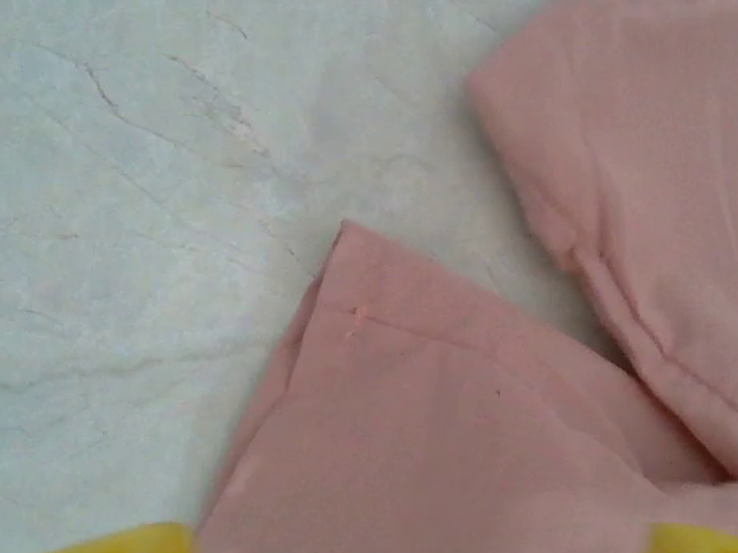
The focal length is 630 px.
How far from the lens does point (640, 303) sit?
0.804 feet

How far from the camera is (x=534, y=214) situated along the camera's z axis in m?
0.25

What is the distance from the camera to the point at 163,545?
0.08 m

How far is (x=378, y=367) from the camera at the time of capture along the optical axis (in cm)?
22.9

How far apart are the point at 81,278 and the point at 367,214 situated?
106mm

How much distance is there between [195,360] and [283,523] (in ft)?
0.21

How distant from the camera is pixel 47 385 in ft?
0.73

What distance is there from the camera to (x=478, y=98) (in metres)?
0.26

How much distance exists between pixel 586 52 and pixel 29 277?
9.49 inches

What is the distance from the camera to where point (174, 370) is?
227 mm

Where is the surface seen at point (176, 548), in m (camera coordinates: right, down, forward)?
(-0.027, 0.038, 0.087)

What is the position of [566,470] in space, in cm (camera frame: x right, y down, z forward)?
(6.8, 6.7, 20.9)

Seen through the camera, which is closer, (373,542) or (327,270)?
(373,542)

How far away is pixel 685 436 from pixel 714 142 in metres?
0.14

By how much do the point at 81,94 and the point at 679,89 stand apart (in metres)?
0.25

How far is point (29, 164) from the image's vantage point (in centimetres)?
23.8

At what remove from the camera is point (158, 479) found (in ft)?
0.72

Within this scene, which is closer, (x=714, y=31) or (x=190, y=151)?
(x=190, y=151)

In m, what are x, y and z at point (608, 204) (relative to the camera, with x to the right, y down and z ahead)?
(0.099, -0.029, 0.255)

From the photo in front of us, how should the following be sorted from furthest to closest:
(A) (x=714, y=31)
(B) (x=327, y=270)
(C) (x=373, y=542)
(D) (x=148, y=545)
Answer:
(A) (x=714, y=31) > (B) (x=327, y=270) > (C) (x=373, y=542) > (D) (x=148, y=545)

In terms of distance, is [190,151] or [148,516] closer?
[148,516]

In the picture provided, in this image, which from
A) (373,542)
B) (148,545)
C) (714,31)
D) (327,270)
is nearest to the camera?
(148,545)

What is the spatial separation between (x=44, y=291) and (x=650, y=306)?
22.7 centimetres
